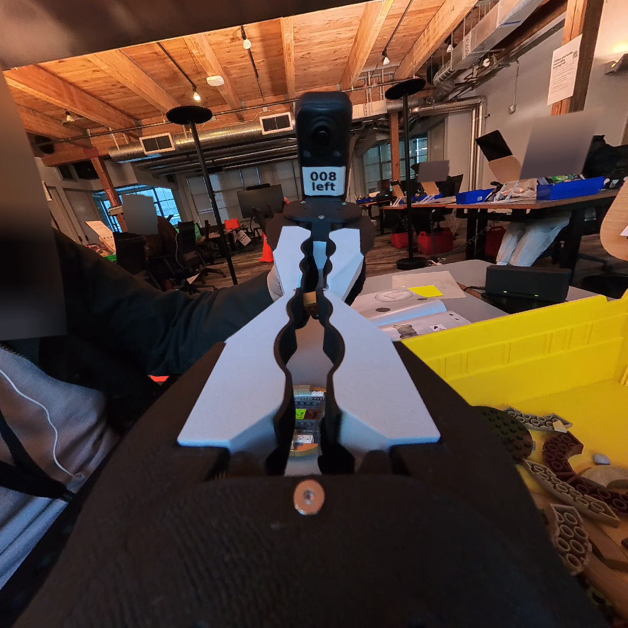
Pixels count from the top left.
**Question:** i need the depth for point (x=107, y=327)
[centimeters] Just the number.
**Answer:** 37.8

**Question:** What's the as-the-crow-flies distance from the partly built lego model at (x=307, y=418) to point (x=302, y=153)? [centimeters] Just the number.
**Answer:** 27.0

**Question:** Which lies at a shorter distance from the camera: the open booklet at (x=408, y=312) or the partly built lego model at (x=307, y=418)?
**Answer:** partly built lego model

